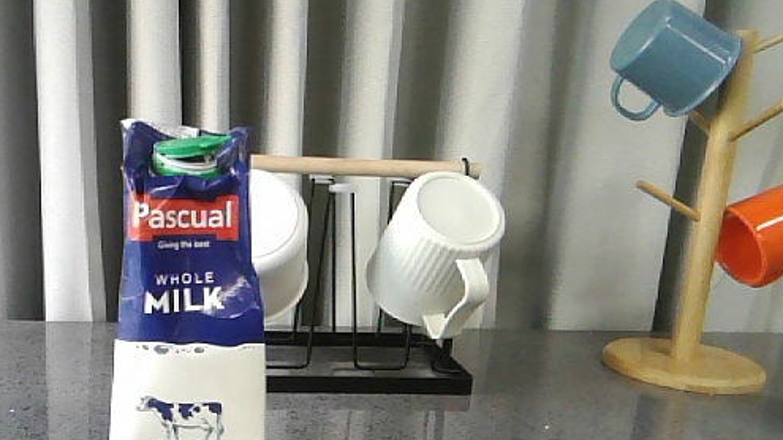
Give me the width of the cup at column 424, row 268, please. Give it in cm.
around 8.3cm
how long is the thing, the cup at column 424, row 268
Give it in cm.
around 12.0cm
